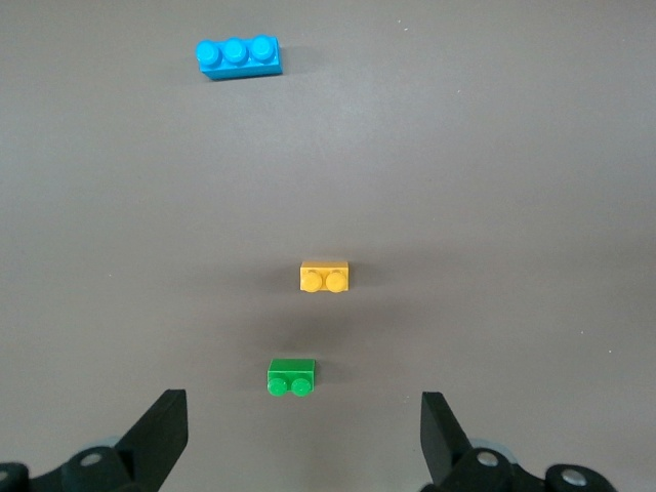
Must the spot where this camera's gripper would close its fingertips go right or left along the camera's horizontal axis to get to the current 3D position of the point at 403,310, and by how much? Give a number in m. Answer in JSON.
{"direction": "right", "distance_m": 0.112}

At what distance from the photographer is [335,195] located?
52.9cm

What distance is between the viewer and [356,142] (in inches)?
20.33

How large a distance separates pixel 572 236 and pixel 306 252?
1.196 feet

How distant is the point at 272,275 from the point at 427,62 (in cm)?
34.3

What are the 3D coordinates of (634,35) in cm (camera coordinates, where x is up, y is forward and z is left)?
(26.9, 49.4, -37.9)

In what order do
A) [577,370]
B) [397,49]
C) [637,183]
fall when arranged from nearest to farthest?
[397,49] → [637,183] → [577,370]

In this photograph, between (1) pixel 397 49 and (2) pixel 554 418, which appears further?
(2) pixel 554 418

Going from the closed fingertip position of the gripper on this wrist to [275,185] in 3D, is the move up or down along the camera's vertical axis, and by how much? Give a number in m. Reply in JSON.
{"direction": "up", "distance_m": 0.149}

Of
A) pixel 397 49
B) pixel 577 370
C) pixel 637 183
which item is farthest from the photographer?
pixel 577 370

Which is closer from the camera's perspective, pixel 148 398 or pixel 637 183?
pixel 637 183

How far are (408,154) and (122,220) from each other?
1.288 feet

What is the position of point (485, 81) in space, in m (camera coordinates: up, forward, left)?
(0.216, 0.503, -0.197)

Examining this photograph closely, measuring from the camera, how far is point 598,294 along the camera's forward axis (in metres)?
0.556

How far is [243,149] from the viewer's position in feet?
1.696

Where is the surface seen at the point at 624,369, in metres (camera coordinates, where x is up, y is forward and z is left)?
(-0.175, 0.578, -0.431)

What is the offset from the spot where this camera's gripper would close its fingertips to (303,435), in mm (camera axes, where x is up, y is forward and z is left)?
(-216, 431, 31)

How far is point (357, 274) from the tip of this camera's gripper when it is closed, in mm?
389

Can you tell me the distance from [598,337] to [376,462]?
375mm

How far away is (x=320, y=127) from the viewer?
512 mm

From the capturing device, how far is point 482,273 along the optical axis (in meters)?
0.550

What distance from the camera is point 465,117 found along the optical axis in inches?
20.13

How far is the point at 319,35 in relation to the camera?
0.492 m

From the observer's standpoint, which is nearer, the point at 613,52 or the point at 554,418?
the point at 613,52

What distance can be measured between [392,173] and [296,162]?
0.126m

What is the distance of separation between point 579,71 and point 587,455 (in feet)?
1.832

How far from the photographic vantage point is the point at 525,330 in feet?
1.857
